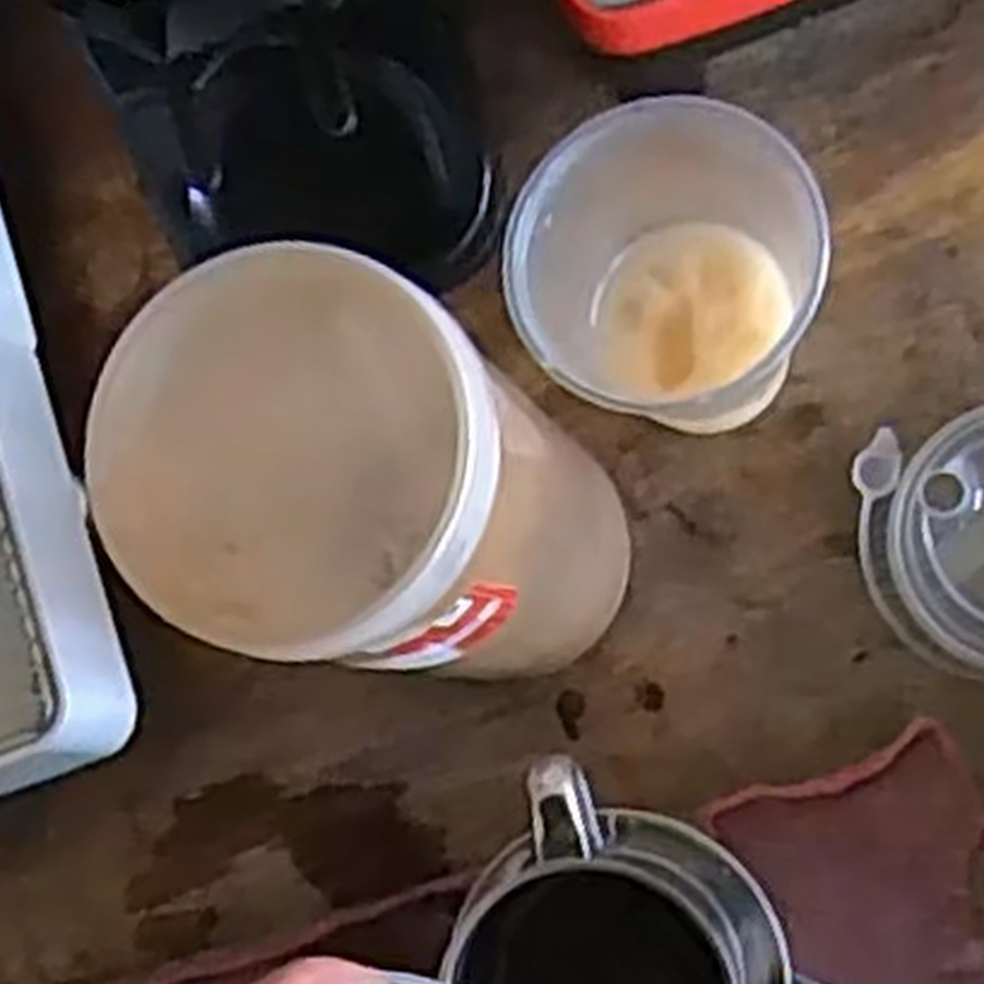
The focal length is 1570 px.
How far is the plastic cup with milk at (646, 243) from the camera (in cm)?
48.1
